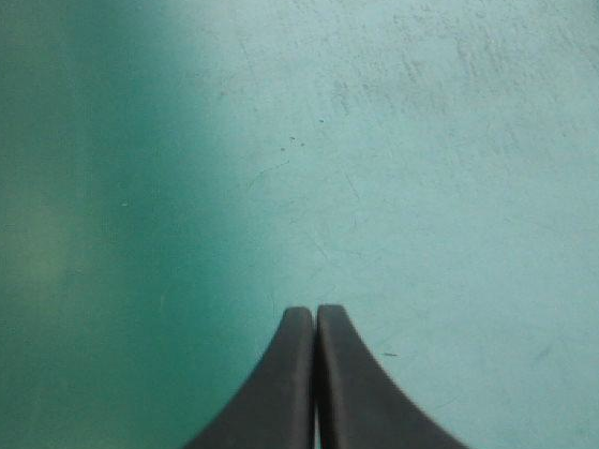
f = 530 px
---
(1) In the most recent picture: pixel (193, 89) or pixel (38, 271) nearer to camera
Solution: pixel (38, 271)
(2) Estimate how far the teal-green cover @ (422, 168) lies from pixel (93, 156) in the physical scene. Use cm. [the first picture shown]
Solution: 26.6 centimeters
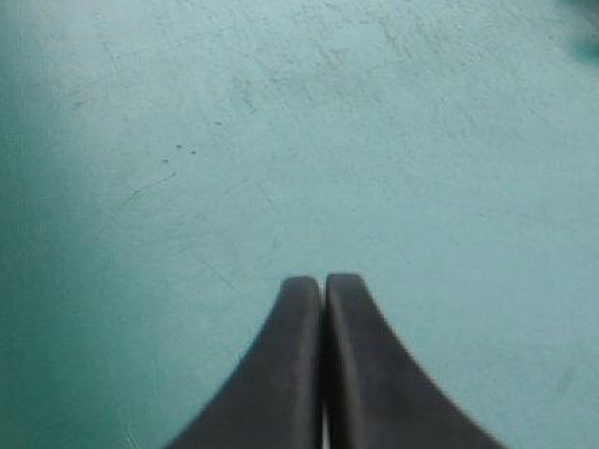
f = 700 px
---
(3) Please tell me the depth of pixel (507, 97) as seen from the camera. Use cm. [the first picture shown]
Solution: 44.6 centimeters
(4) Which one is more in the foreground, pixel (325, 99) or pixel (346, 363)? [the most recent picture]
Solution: pixel (346, 363)
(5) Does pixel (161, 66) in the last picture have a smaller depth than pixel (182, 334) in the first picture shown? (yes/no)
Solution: no
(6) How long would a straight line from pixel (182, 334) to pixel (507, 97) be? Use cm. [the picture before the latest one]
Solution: 32.5 centimeters
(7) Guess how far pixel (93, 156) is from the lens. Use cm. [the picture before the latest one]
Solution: 43.7 centimeters
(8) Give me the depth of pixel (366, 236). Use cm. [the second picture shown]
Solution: 37.6 centimeters
